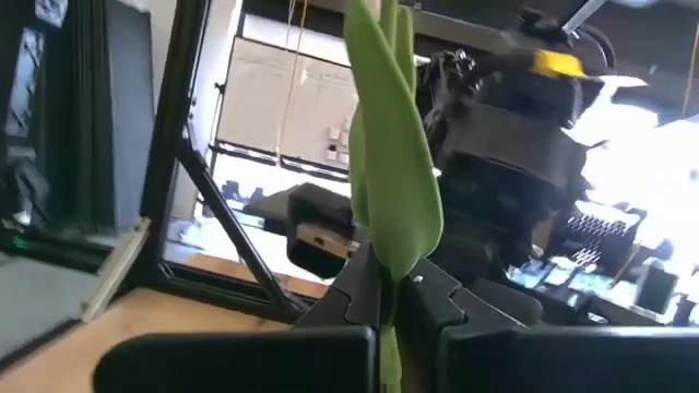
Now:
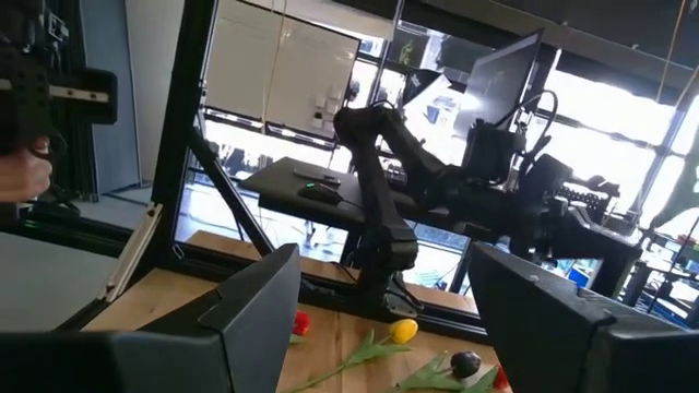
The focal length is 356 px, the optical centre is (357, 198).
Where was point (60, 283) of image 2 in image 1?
[35, 302]
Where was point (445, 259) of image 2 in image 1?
hidden
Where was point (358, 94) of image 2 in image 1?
hidden
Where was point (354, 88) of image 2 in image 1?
hidden
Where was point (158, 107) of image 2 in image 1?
hidden
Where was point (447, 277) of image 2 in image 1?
hidden
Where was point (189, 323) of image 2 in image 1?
on the gripper
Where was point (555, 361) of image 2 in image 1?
on the gripper
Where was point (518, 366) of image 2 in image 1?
on the gripper
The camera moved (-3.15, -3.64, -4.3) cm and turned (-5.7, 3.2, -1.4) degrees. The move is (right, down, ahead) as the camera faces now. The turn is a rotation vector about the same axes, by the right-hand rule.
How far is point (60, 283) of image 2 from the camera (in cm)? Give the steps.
Match in image 1: (35, 302)
Lens distortion: small
Corrected for the turn = (35, 302) rotated by (5.7, -3.2, 1.4) degrees = (3, 261)
Parallax in x = 3 - 60 = -57 px
Pixels from centre = 3 - 357 = -354 px
Depth = (focal length · move right - pixels from centre · move ahead) / parallax = (356 · (-3.15) - (-354) · (-4.3)) / (-57) = (-1121.4 - 1522.2) / (-57) = -2643.6 / (-57) = 46.4 cm
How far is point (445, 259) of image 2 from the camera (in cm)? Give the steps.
Match in image 1: hidden, so can't triangulate
Depth ≈ 357.8 cm
